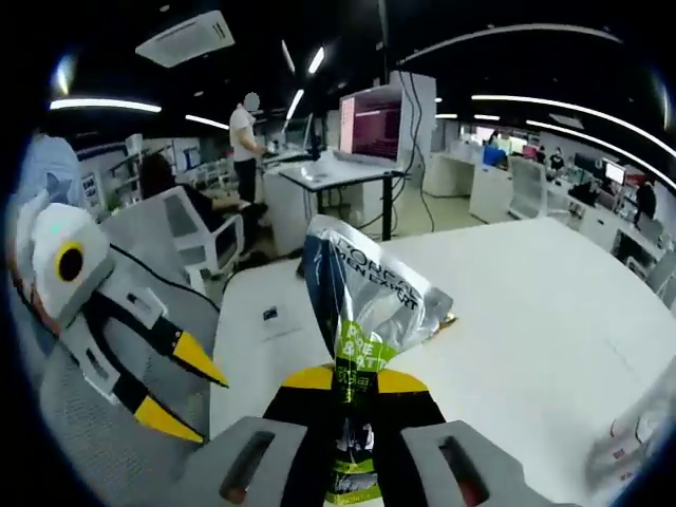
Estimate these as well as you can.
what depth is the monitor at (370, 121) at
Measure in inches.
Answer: About 22 in
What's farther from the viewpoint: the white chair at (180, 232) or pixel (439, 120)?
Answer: Pixel (439, 120)
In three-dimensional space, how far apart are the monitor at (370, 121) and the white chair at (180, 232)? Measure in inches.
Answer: About 40 in
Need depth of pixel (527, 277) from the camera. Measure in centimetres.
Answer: About 34 cm
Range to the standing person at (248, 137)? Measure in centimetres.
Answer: About 149 cm
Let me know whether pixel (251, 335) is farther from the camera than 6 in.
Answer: Yes
